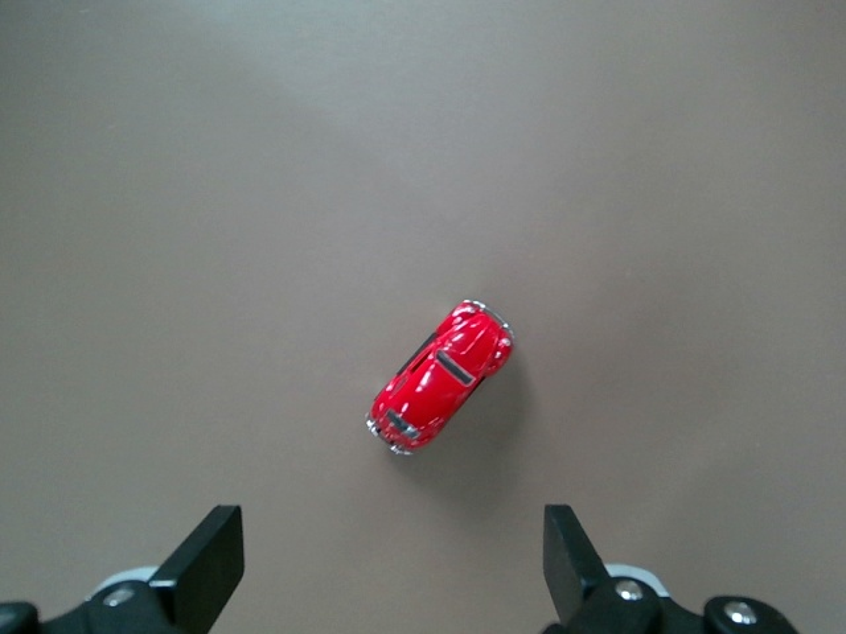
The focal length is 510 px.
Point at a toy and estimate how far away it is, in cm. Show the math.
Location: (440, 377)
Edges: (382, 439), (496, 317)
Size in pixels = √((496 − 382)² + (439 − 317)²) = 167 px
Real size ≈ 9.8 cm
Depth = focal length × real size ÷ size in pixels = 510 × 9.8 ÷ 167 = 29.9 cm
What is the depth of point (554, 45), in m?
0.322
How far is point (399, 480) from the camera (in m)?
0.358
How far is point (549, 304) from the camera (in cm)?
34.0
